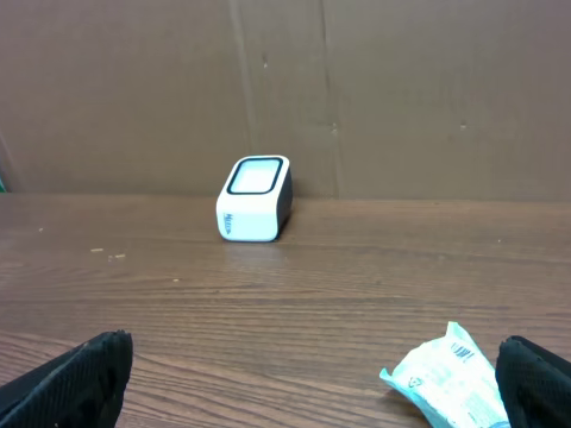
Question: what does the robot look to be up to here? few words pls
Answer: Probably picking up tabletop items

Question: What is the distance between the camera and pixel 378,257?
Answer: Approx. 47.2 cm.

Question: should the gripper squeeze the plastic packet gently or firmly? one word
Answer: Gently

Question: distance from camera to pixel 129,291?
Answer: Approx. 47.8 cm.

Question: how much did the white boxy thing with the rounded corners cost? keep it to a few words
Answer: Can't tell from a photo

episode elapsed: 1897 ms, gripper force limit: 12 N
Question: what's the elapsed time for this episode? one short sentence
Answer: The elapsed time is 1897 ms.

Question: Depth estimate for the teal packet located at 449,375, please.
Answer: Approx. 26.2 cm.

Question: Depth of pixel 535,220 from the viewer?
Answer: Approx. 49.8 cm.

